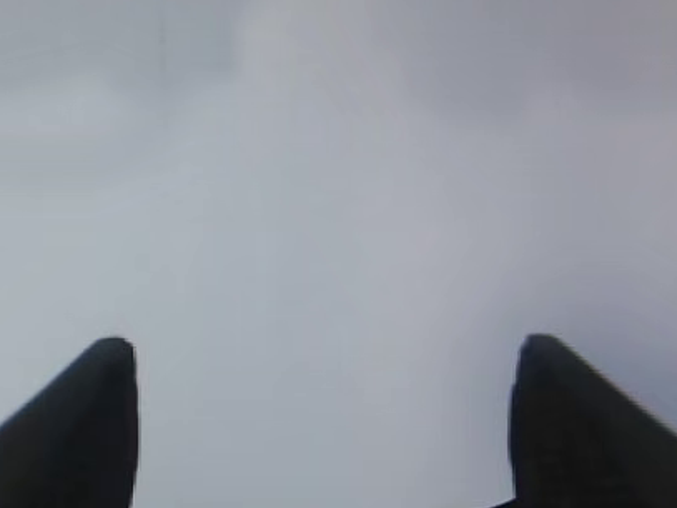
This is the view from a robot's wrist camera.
what is distance between the surface at (266, 315) and the white table @ (310, 139)
Approximately 5.4 cm.
What's the camera depth reading for the surface at (491, 355)?
Approximately 26.1 cm.
11 cm: is the surface at (132, 303) farther than that from the camera? True or false?
True.
Looking at this photo, what's the depth of the surface at (127, 303)?
Approximately 23.8 cm.
